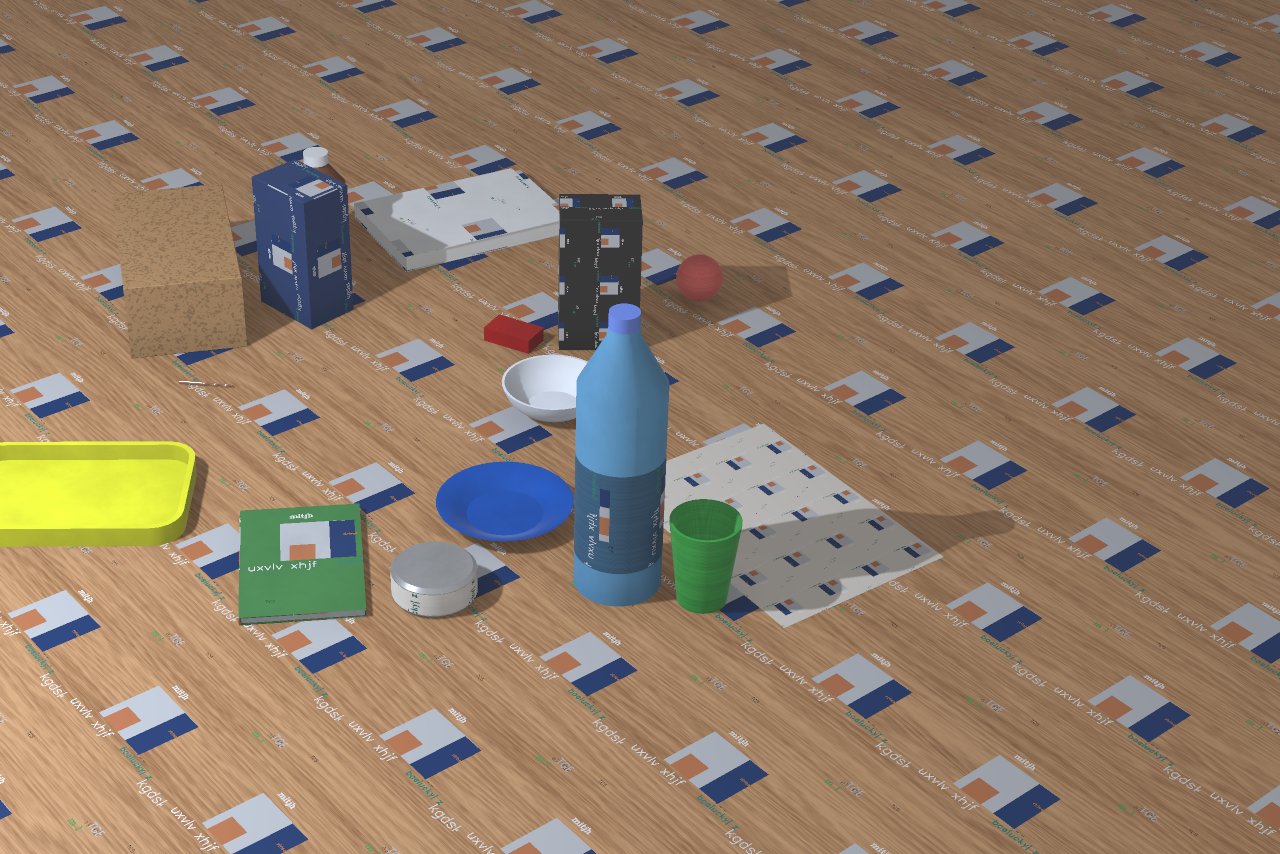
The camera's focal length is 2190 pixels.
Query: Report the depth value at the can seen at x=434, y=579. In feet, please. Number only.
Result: 7.0
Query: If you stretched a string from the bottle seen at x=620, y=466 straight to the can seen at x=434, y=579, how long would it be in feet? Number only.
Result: 0.7
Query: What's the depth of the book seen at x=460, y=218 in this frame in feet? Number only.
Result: 9.1
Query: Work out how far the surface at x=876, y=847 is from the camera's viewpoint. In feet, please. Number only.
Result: 6.2
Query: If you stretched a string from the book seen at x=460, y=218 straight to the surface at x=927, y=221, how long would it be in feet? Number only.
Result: 2.0
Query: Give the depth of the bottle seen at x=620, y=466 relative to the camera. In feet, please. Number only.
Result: 6.8
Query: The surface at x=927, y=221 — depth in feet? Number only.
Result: 9.4
